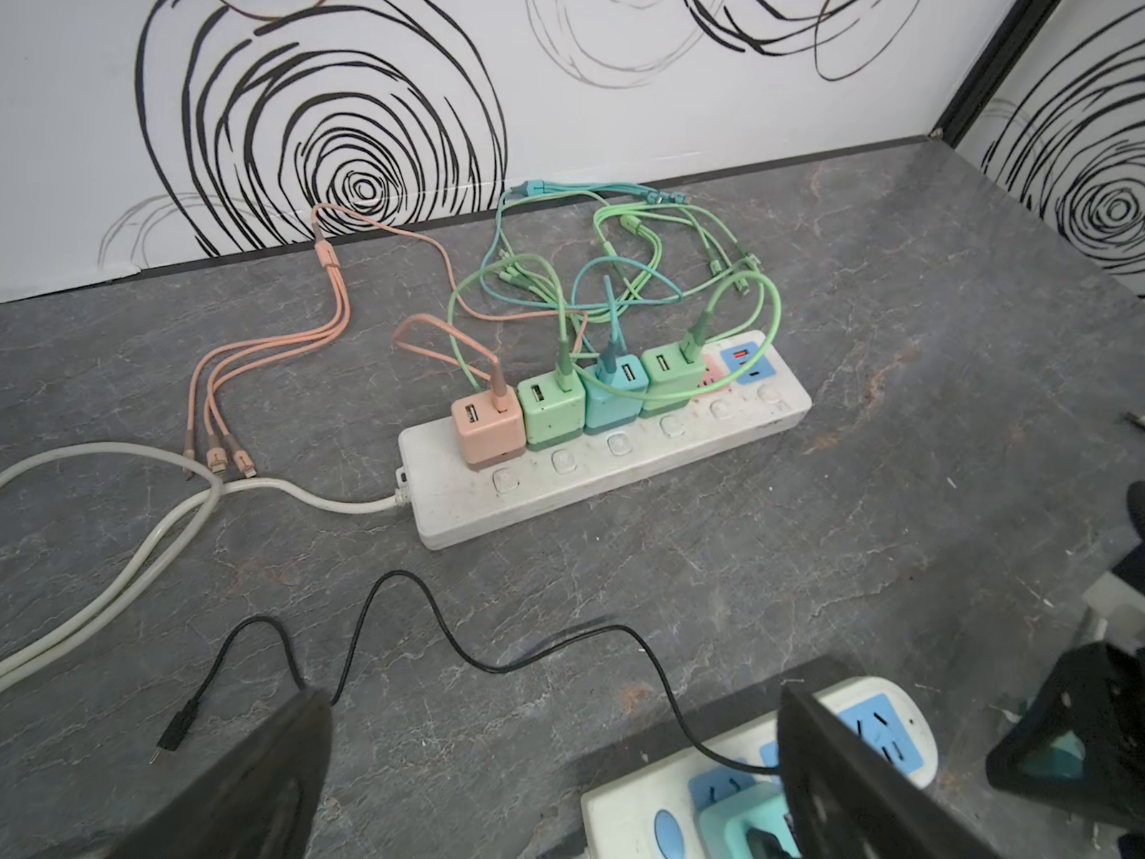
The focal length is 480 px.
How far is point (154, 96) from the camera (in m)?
0.387
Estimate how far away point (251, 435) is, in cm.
36.0
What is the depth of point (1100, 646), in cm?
22.1
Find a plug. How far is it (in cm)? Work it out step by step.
Location: (489, 424)
Edge pixels: (481, 391), (499, 461)
Span in pixels = √((499 − 481)² + (461 − 391)²) = 72 px
Actual span ≈ 4.5 cm
Distance = focal length × actual span ÷ span in pixels = 480 × 4.5 ÷ 72 = 30.0 cm
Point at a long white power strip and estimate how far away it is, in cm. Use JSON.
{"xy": [466, 502], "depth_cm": 30.9}
